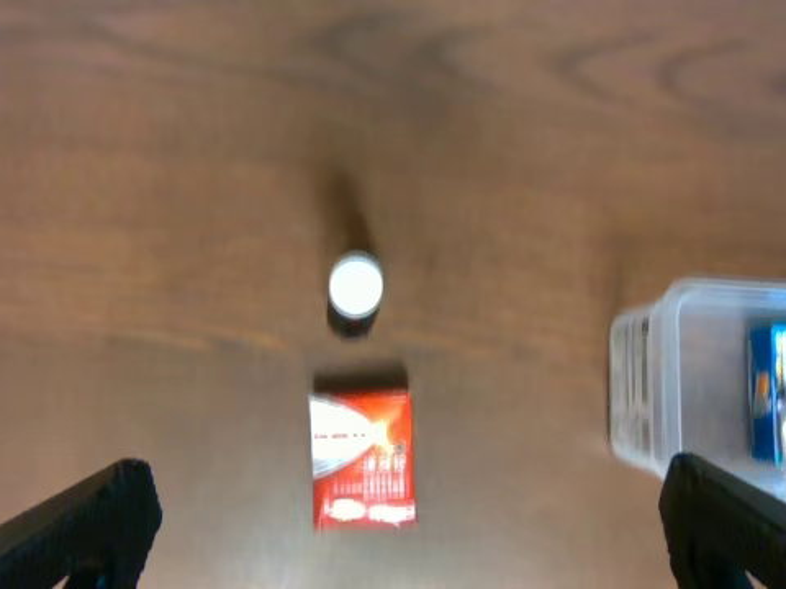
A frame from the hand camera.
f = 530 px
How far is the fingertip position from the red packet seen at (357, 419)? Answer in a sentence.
The red packet seen at (357, 419) sits 26.7 cm from the gripper's fingertips.

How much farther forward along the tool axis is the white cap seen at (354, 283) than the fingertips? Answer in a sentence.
Ignoring sideways offset, the white cap seen at (354, 283) is ahead of the fingertips along the approach axis by 19.4 cm.

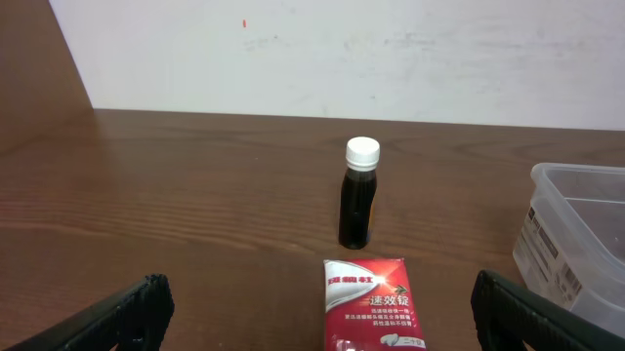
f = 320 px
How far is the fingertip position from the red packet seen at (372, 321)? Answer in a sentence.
The red packet seen at (372, 321) sits 15.2 cm from the gripper's fingertips.

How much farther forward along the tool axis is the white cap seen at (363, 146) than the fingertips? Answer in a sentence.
Ignoring sideways offset, the white cap seen at (363, 146) is ahead of the fingertips along the approach axis by 19.3 cm.

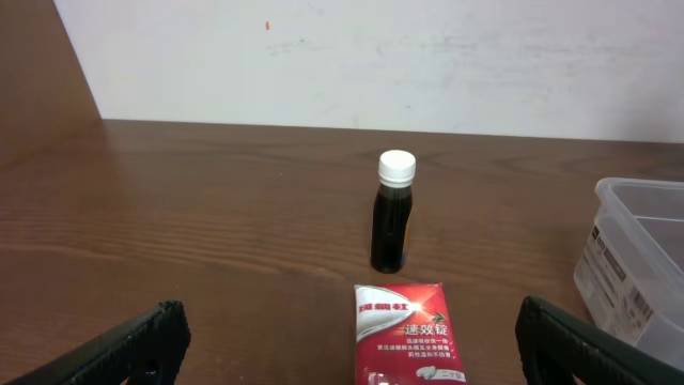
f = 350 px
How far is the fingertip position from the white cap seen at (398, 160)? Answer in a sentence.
The white cap seen at (398, 160) sits 20.0 cm from the gripper's fingertips.

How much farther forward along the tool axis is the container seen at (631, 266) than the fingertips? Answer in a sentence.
Ignoring sideways offset, the container seen at (631, 266) is ahead of the fingertips along the approach axis by 10.8 cm.

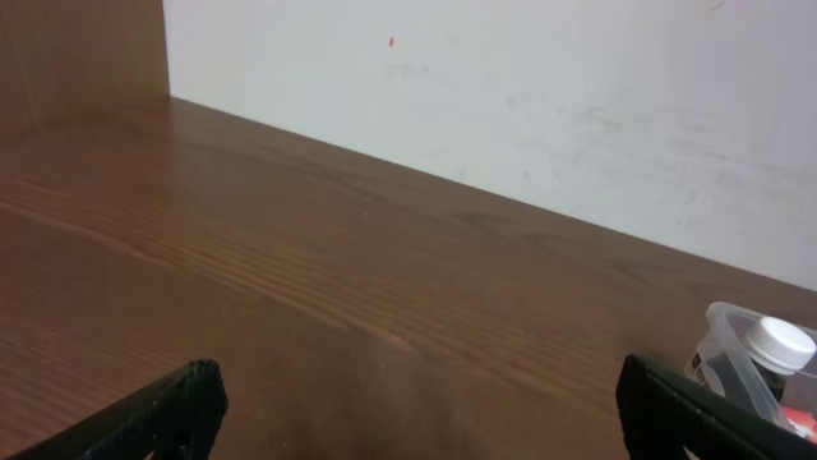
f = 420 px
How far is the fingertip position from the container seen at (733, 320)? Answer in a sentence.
The container seen at (733, 320) sits 29.1 cm from the gripper's fingertips.

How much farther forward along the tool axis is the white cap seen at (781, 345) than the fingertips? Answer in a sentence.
Ignoring sideways offset, the white cap seen at (781, 345) is ahead of the fingertips along the approach axis by 11.9 cm.

